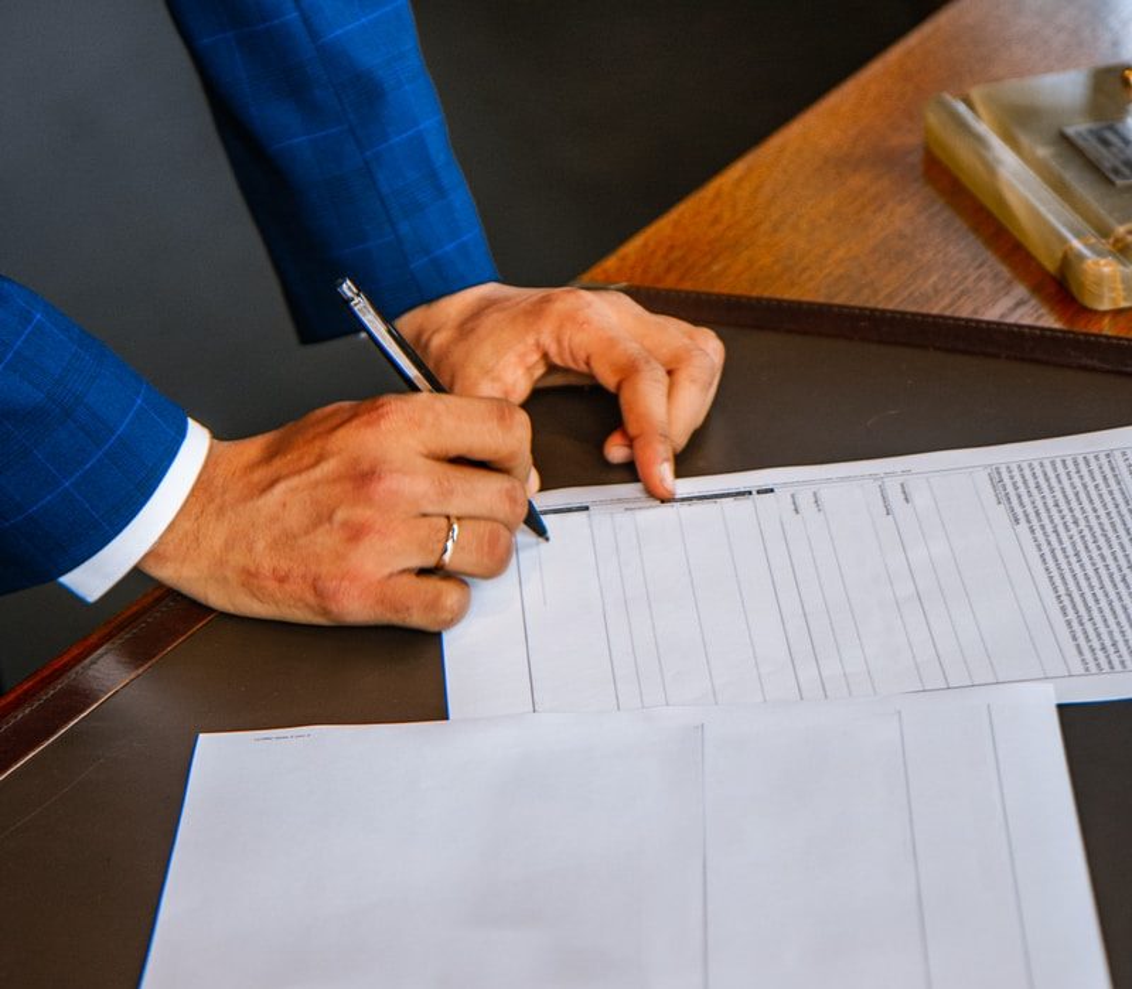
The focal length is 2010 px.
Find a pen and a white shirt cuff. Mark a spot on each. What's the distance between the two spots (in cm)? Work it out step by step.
Pen: pixel (412, 367), depth ≈ 66.8 cm
White shirt cuff: pixel (143, 521), depth ≈ 66.5 cm
Gap across the image ≈ 10.2 cm
Depth gap = 66.8 − 66.5 = 0.3 cm
Straight-line distance = √(gap across the image² + depth gap²) = √(10.2² + 0.3²) = 10.2 cm
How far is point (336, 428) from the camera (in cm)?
66.4
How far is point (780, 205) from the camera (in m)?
0.790
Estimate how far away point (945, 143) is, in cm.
79.0
